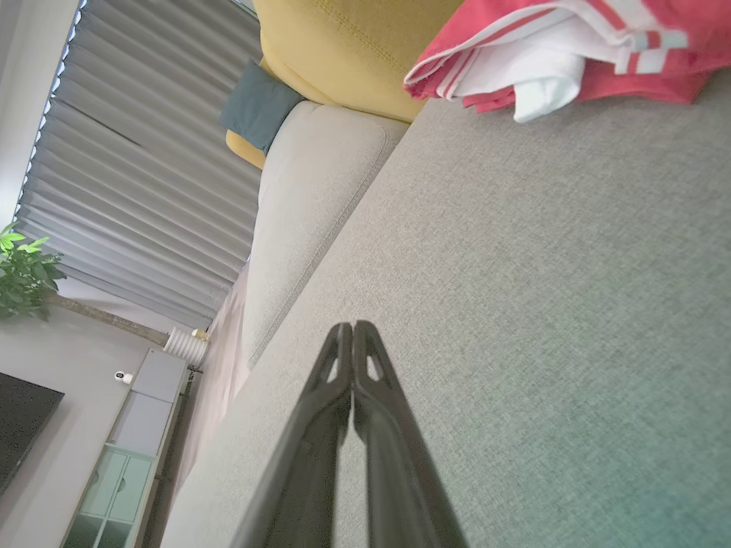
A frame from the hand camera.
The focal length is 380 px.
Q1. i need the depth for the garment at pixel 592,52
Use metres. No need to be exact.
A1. 0.16 meters

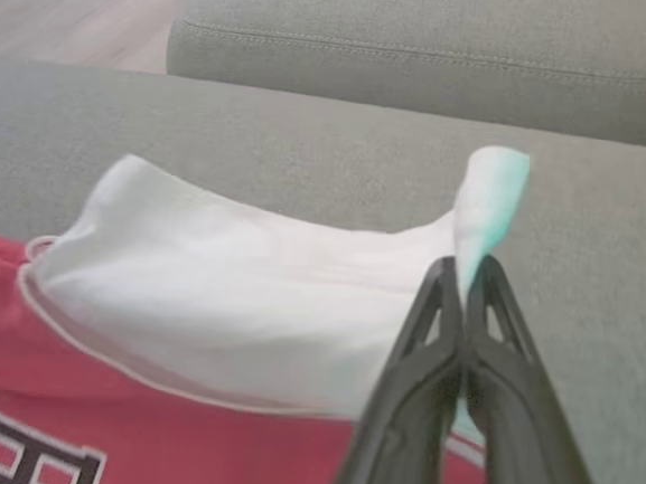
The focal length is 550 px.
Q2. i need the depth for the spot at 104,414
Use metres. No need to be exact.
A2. 0.23 meters

